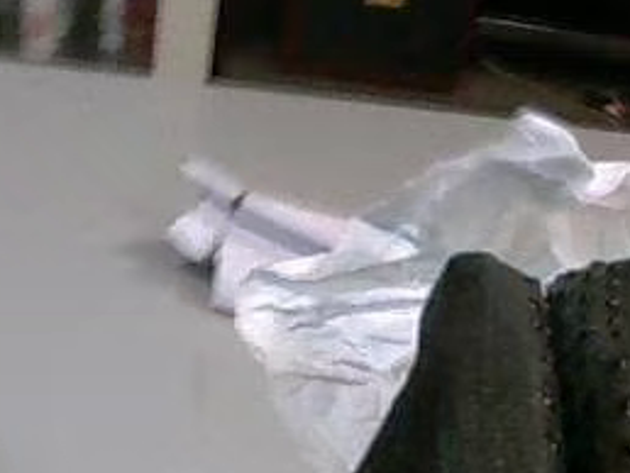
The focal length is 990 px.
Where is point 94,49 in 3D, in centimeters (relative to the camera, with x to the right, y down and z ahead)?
(-25.3, -21.9, 120.3)

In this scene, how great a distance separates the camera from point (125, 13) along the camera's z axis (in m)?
1.187

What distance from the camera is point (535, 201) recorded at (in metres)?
0.135

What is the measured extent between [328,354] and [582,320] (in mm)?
58

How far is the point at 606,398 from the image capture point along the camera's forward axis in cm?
7.0

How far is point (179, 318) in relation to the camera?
0.437 meters

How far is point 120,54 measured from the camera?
121.0 cm

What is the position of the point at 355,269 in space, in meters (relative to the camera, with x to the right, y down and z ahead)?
(0.006, 0.005, 0.146)

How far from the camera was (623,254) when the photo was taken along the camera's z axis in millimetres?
120

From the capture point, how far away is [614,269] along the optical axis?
89mm

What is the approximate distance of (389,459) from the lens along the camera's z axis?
0.223ft

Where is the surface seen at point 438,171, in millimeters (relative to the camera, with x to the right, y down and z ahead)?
(19, -10, 149)

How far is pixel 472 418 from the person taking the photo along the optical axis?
6.7cm
